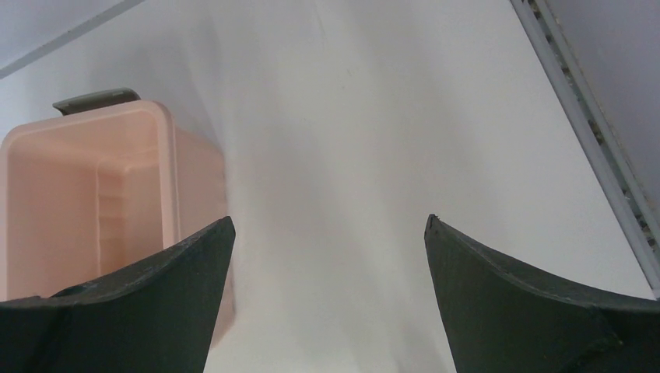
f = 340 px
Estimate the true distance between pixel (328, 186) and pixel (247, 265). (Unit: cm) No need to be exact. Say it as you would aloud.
fifteen centimetres
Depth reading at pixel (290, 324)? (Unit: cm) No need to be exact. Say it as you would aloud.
forty-two centimetres
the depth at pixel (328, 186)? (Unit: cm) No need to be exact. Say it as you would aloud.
forty-two centimetres
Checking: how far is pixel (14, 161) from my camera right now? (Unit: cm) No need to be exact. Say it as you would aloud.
thirty-seven centimetres
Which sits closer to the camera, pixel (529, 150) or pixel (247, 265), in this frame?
pixel (529, 150)
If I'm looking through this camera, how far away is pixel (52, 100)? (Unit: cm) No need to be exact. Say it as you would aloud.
fifty-three centimetres
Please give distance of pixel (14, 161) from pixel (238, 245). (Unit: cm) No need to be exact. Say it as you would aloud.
twenty-six centimetres
